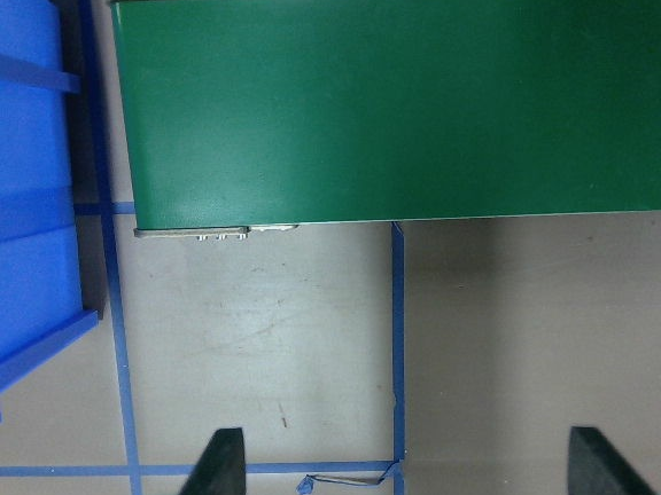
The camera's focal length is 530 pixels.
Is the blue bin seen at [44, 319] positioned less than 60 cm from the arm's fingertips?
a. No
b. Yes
b. Yes
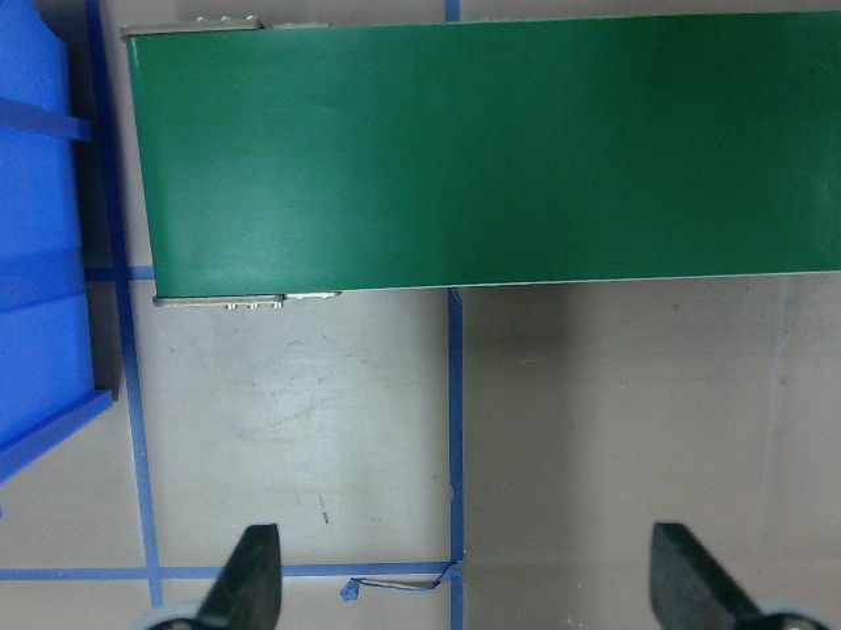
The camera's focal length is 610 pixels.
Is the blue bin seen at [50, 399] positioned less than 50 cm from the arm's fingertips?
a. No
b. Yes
b. Yes
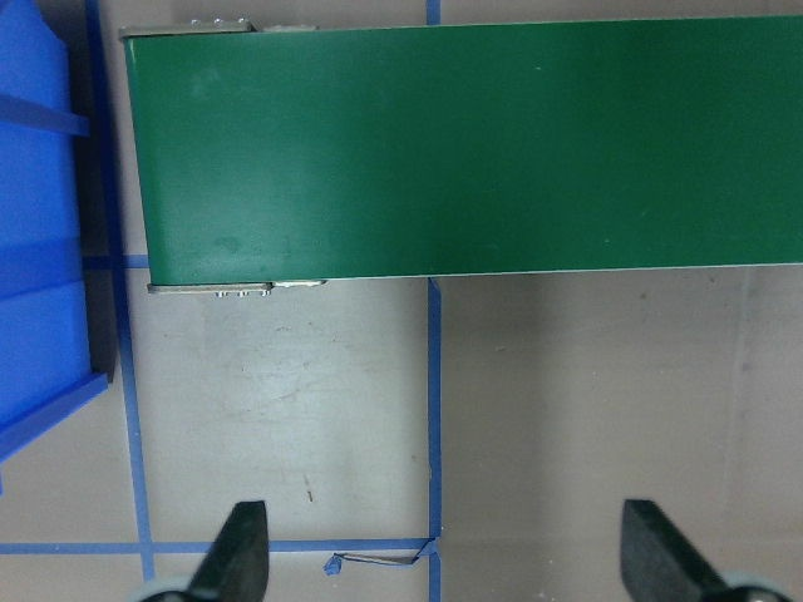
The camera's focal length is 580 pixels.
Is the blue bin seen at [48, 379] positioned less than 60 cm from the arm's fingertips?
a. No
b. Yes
b. Yes
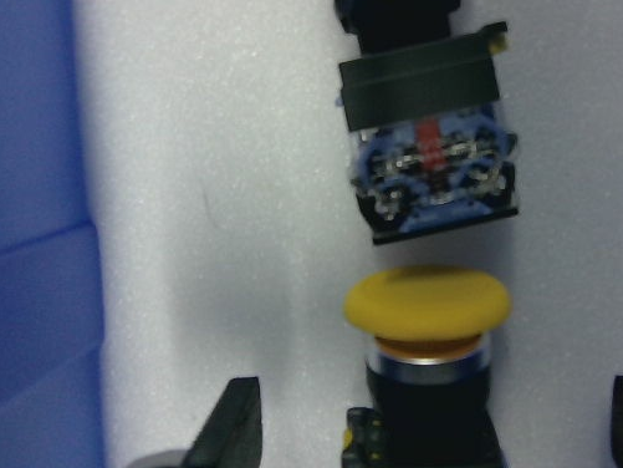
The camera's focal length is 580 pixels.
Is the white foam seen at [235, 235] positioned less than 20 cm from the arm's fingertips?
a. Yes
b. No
a. Yes
